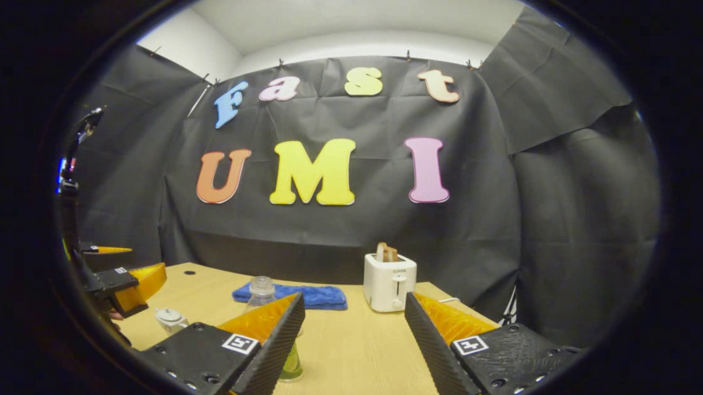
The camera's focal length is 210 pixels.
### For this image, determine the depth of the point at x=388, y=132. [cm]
84.3 cm.

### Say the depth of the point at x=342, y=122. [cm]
88.3 cm.

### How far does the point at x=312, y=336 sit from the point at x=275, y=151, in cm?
84.1 cm.

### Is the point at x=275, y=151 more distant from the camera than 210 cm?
No.

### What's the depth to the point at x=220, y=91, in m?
1.110 m.

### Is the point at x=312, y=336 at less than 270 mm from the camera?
No.

